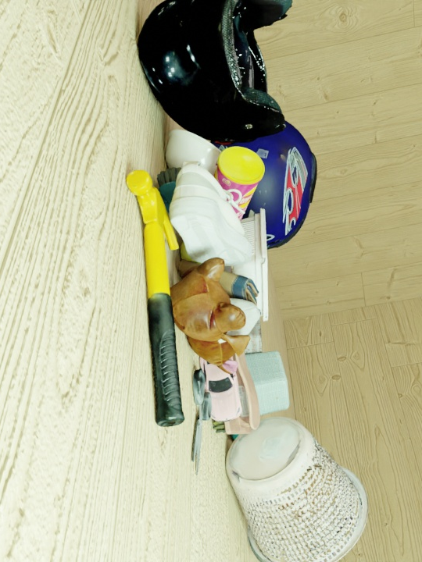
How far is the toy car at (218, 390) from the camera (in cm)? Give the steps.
Opposite edges: (214, 364), (220, 422)
Real span across the view: about 9.0 cm
Apparent span = sqrt((220 - 214)^2 + (422 - 364)^2) = 58 px
Focal length: about 720 px
Depth = focal length * real span / apparent span = 720 * 9.0 / 58 = 111.7 cm
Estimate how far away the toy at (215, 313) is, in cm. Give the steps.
Opposite edges: (191, 267), (230, 360)
Real span across the view: about 14.4 cm
Apparent span = sqrt((230 - 191)^2 + (360 - 267)^2) = 101 px
Depth = focal length * real span / apparent span = 720 * 14.4 / 101 = 102.7 cm
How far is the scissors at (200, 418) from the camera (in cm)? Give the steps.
Opposite edges: (199, 368), (197, 473)
Real span across the view: about 14.8 cm
Apparent span = sqrt((199 - 197)^2 + (473 - 368)^2) = 105 px
Depth = focal length * real span / apparent span = 720 * 14.8 / 105 = 101.5 cm
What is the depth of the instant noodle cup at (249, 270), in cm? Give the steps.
Opposite edges: (259, 212), (263, 321)
Real span across the view: about 18.8 cm
Apparent span = sqrt((263 - 259)^2 + (321 - 212)^2) = 109 px
Depth = focal length * real span / apparent span = 720 * 18.8 / 109 = 124.2 cm
